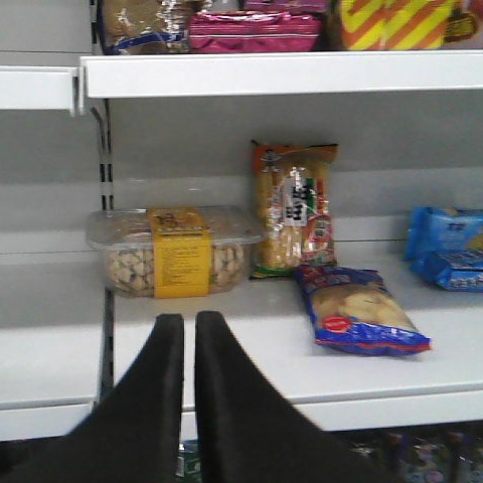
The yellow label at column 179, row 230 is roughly 7.2 cm across.
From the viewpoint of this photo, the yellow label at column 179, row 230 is 65.8 cm away.
